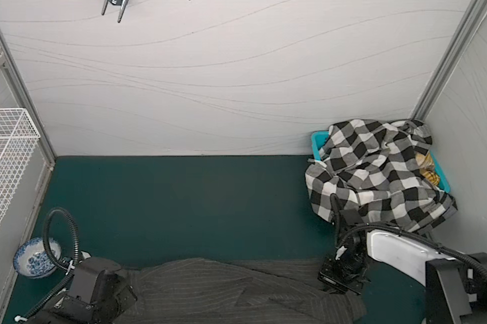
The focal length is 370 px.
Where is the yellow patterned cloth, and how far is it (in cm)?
(423, 161), 108.2 cm
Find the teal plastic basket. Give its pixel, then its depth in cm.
(318, 140), 116.8 cm
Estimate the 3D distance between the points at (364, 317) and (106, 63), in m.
0.95
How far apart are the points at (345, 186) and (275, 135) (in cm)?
29.4
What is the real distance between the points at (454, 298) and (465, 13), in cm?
80.0
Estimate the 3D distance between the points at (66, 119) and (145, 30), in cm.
41.0
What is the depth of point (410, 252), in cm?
58.3
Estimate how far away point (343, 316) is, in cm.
88.1
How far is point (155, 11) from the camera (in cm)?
88.8
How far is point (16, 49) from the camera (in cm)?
97.8
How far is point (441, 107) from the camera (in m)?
1.08
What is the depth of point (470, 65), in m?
0.95
